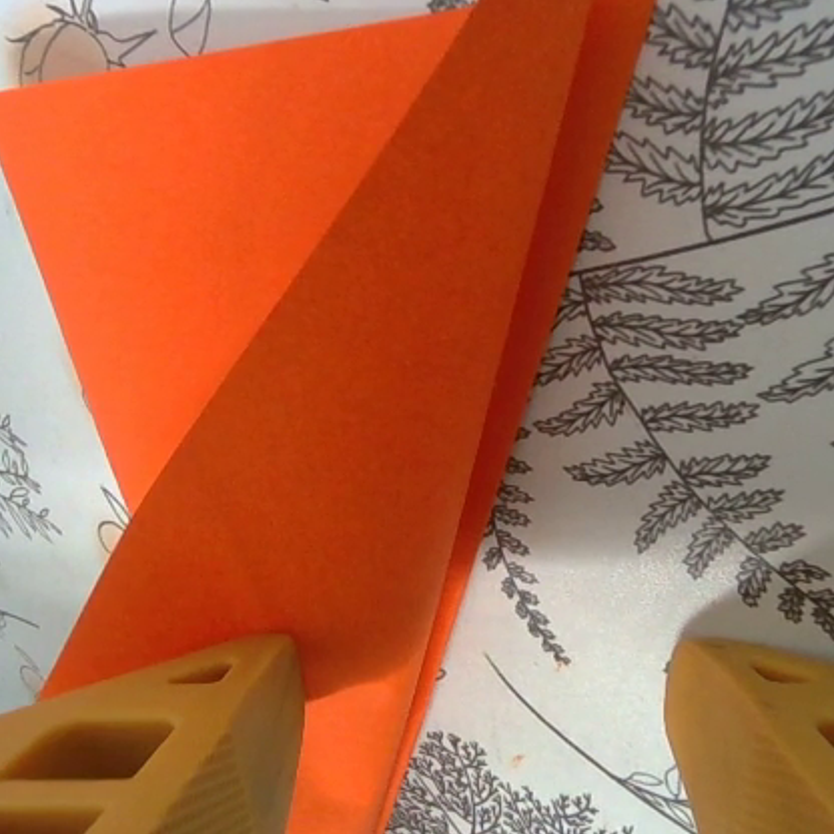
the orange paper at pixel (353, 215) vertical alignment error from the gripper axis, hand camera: up: 5.4 cm
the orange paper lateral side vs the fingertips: left
